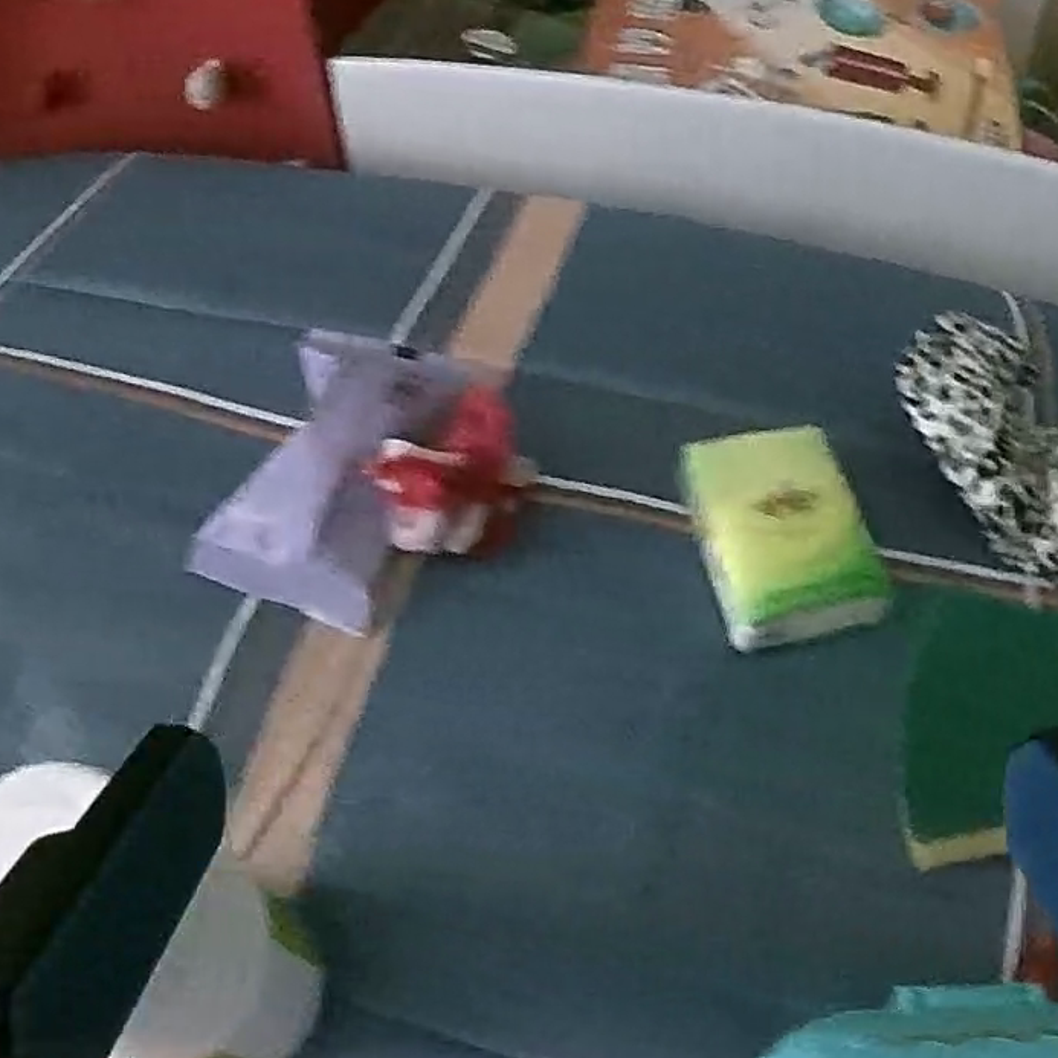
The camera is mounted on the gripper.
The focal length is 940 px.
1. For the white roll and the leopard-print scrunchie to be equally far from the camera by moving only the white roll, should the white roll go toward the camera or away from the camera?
away from the camera
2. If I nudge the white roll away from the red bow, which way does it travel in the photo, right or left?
left
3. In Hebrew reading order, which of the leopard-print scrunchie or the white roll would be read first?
the leopard-print scrunchie
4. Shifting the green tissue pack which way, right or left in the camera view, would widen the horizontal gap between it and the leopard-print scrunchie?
left
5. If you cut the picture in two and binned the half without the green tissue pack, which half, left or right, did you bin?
left
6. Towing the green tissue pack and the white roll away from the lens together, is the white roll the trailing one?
yes
